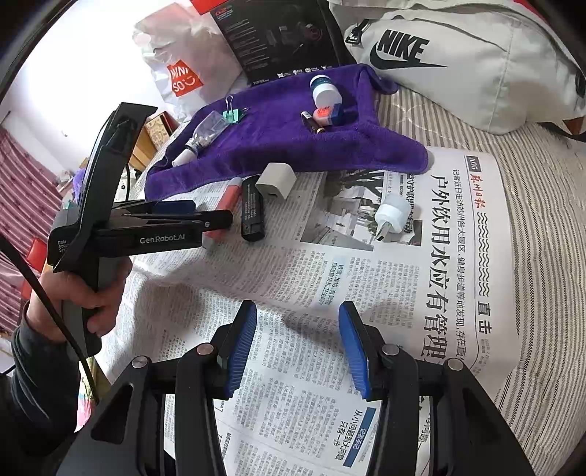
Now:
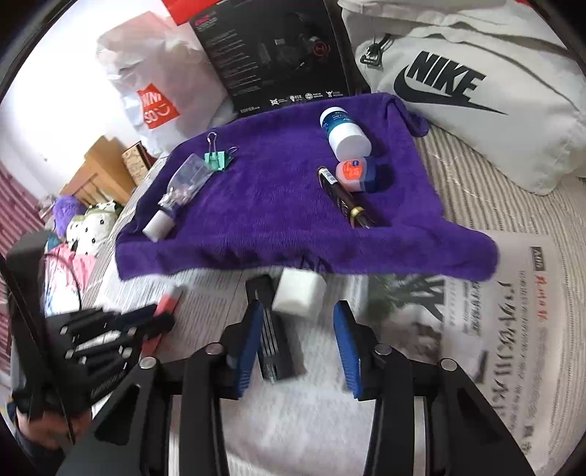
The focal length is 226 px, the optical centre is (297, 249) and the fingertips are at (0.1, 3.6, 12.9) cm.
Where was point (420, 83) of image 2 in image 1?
[386, 54]
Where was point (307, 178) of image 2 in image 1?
[296, 122]
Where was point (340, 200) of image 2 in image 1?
[312, 127]
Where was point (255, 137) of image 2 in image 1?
[263, 100]
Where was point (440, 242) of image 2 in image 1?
[372, 140]
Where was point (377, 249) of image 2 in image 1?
[329, 147]
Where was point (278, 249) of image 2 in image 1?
[267, 156]
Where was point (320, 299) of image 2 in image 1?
[290, 181]
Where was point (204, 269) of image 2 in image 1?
[217, 180]
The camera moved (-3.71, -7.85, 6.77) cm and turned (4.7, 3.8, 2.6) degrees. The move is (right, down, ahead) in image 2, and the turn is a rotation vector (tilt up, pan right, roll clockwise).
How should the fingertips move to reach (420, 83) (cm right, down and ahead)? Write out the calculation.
Match in image 1: (386, 54)
Lens distortion: too large to triangulate
Depth by eye ~ 17.1 cm
Right of the camera ~ 13.6 cm
Down from the camera ~ -18.3 cm
From the fingertips = (right, down, depth) - fingertips = (13.6, -18.3, 17.1) - (0.1, 3.6, 12.9) = (13.5, -21.9, 4.2) cm
Would closing now pinch that exact spot? no
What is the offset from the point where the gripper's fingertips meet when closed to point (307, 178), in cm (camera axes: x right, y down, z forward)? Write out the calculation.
Match in image 1: (296, 122)
Lens distortion: too large to triangulate
Depth by eye ~ 21.4 cm
Right of the camera ~ 1.0 cm
Down from the camera ~ -7.0 cm
From the fingertips = (right, down, depth) - fingertips = (1.0, -7.0, 21.4) - (0.1, 3.6, 12.9) = (0.9, -10.6, 8.5) cm
Would closing now pinch that exact spot? no
